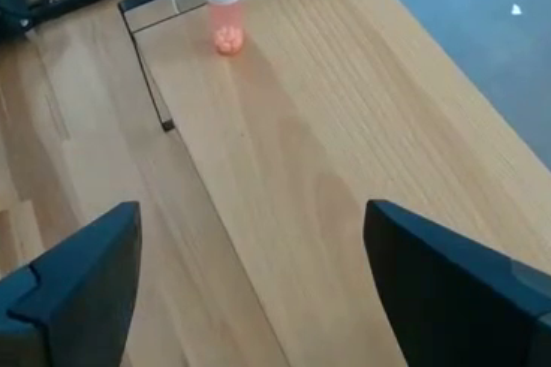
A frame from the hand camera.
Centering the tool tip on the pink bottle near [225, 12] calls for a sideways translation of 0.4 cm to the left.
The camera is separated from the pink bottle near [225, 12] by 32.2 cm.
